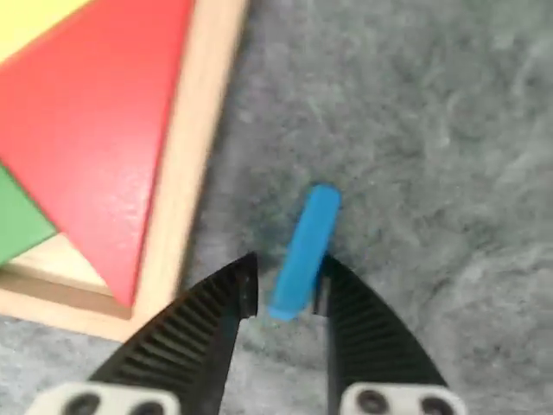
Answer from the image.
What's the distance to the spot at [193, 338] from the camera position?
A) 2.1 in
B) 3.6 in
B
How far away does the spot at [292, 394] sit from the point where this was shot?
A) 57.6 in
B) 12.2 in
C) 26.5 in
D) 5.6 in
D
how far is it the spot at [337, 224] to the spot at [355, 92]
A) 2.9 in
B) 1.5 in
B
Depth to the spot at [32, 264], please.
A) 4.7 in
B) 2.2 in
A
